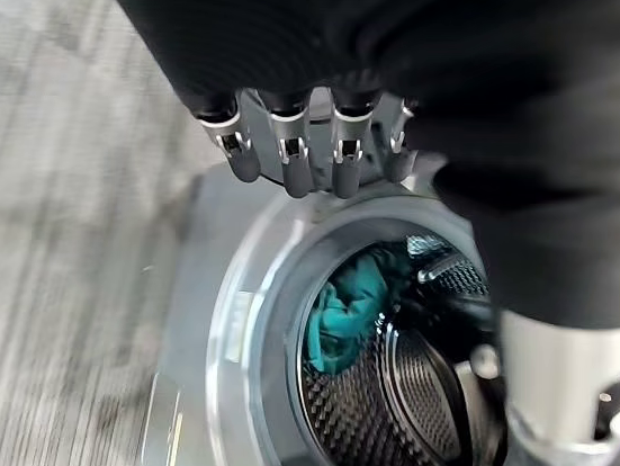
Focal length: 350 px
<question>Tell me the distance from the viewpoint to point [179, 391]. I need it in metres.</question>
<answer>0.53</answer>
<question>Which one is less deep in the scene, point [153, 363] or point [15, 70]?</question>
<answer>point [15, 70]</answer>
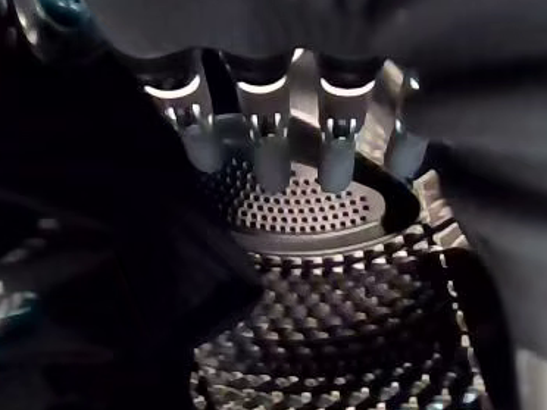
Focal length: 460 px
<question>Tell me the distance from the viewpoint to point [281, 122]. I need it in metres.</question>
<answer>0.15</answer>
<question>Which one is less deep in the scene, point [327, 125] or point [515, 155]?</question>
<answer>point [515, 155]</answer>
